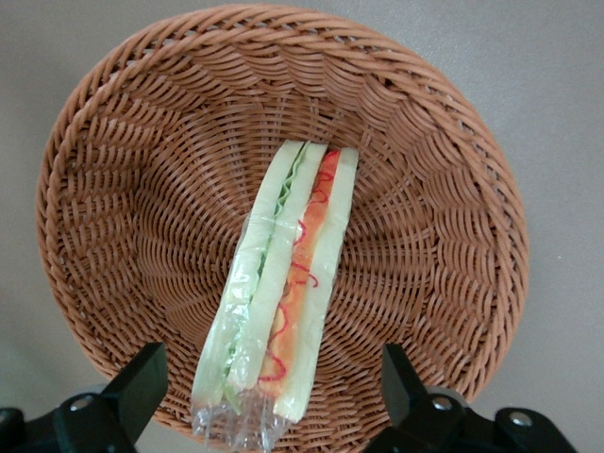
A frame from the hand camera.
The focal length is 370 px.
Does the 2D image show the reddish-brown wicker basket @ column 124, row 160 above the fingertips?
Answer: Yes
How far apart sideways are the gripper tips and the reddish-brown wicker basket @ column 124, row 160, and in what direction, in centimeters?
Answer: Left 10.6 cm
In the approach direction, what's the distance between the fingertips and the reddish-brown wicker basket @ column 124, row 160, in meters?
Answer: 0.093 m
